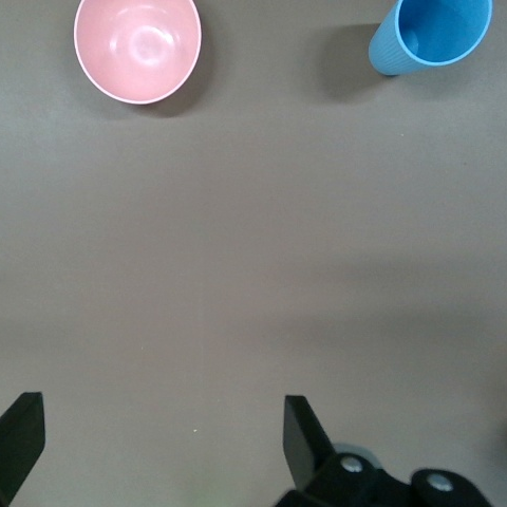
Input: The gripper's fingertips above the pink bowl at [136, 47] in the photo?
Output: no
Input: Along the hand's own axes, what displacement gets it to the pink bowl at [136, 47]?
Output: 2.1 inches to the left, 10.4 inches up, 13.3 inches forward
